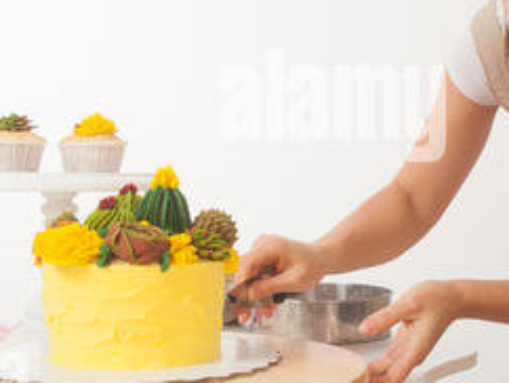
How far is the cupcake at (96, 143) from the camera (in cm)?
204.7
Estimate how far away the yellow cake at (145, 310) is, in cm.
89.7
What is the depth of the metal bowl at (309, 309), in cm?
112.2
